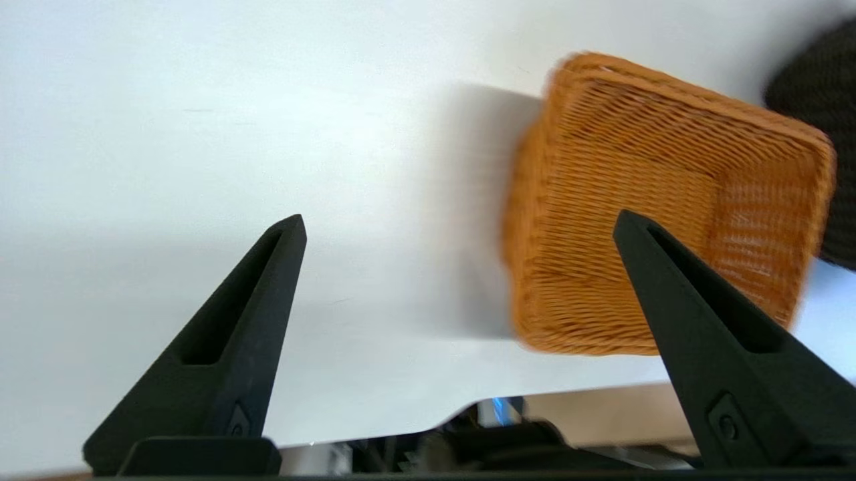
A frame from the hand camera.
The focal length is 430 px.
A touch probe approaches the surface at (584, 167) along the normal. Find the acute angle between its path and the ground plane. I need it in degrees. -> 89 degrees
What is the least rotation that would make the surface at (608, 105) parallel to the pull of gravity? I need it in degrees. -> 15 degrees
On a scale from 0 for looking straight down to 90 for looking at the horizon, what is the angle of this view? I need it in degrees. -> 20 degrees
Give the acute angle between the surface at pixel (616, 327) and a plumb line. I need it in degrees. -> 24 degrees
